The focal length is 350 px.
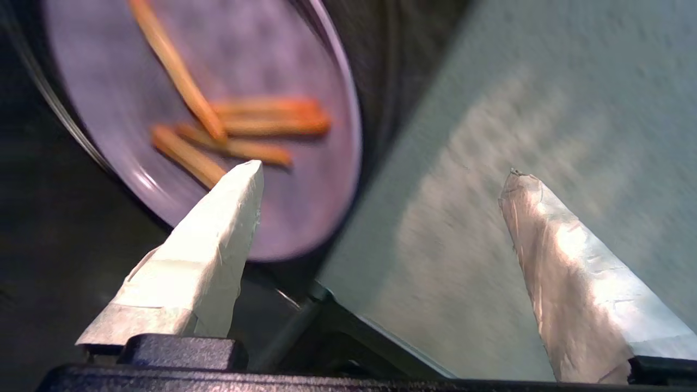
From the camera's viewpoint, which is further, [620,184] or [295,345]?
[295,345]

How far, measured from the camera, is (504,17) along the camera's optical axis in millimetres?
183

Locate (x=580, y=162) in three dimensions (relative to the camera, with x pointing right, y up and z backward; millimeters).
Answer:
(135, 21, -204)

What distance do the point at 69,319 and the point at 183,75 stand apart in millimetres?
203

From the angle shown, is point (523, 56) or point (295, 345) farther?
point (295, 345)

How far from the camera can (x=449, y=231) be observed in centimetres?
25.9

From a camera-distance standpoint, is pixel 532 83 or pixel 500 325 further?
pixel 500 325

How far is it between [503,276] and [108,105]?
295mm

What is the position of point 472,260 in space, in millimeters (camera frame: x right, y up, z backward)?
(91, -46, -260)

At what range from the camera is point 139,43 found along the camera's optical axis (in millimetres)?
205

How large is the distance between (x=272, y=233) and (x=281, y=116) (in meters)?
0.082

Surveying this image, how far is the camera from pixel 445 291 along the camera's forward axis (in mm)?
282

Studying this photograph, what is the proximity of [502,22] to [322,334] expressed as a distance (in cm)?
25.5

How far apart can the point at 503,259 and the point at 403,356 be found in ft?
0.406

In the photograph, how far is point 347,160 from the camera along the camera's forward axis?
0.186m

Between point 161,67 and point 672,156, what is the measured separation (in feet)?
0.944

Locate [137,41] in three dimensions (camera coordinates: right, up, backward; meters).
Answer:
(-0.125, 0.093, -0.204)

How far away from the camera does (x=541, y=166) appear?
214 millimetres

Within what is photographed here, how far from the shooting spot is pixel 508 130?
21.3cm

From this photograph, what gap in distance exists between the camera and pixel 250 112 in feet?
0.657

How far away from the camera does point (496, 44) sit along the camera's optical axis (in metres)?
0.193
